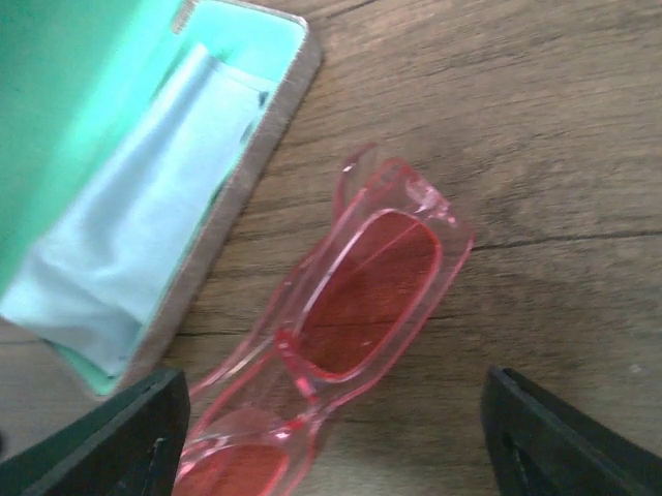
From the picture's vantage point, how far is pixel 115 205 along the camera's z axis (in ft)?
0.55

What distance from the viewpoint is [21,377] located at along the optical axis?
0.635 feet

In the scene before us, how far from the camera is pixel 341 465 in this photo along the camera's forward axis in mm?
127

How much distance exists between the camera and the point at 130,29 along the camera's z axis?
16.2cm

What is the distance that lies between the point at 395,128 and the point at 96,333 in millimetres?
139

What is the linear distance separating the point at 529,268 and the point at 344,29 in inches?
4.50

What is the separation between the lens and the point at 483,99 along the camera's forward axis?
13.2 cm

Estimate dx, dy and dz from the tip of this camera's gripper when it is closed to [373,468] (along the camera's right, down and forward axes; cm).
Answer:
(1.2, 3.3, 2.7)

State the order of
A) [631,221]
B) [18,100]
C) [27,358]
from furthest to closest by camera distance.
[27,358], [18,100], [631,221]

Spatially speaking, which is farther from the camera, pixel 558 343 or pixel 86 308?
pixel 86 308

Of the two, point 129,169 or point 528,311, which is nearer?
point 528,311

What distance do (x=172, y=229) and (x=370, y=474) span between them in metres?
0.12

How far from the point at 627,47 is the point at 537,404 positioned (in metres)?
0.11

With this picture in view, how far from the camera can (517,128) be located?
0.13 meters

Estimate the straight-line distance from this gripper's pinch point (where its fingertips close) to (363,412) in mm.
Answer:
38

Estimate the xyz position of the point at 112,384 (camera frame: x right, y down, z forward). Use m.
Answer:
(-0.082, 0.052, 0.152)

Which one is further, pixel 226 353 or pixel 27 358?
pixel 27 358

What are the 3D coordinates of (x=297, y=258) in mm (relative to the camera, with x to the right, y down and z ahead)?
(-12, 4, 147)

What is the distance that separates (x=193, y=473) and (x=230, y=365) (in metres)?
0.04

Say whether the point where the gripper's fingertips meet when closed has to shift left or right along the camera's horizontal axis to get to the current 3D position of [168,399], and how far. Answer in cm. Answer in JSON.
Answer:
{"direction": "left", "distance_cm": 3.5}

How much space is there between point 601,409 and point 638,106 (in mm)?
85

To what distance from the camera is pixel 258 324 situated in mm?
148

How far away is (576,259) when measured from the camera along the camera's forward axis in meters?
0.11

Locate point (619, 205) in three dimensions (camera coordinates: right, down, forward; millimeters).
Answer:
(81, -12, 111)

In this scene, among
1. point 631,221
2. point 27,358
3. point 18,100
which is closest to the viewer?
point 631,221

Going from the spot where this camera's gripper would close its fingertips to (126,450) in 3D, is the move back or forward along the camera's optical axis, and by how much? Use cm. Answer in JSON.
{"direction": "back", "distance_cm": 2.7}

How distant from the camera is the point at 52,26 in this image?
0.14m
